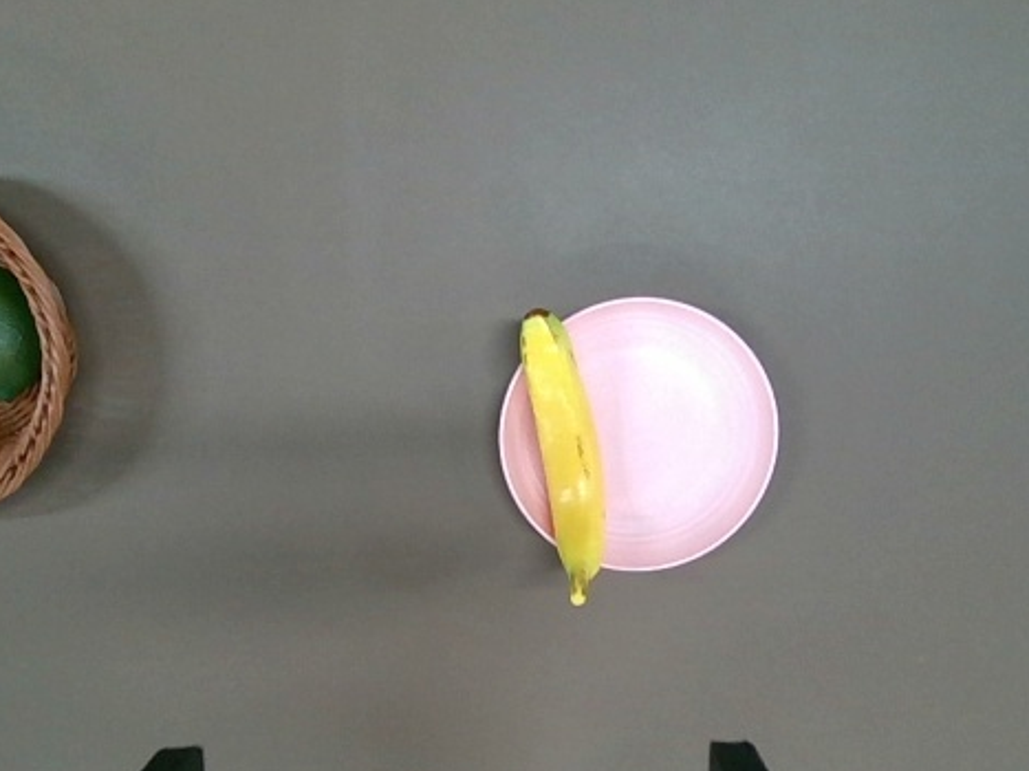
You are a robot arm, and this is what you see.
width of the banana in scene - 1.5in
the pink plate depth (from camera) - 24.1in
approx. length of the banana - 7.2in
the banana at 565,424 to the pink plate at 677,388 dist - 3.8in
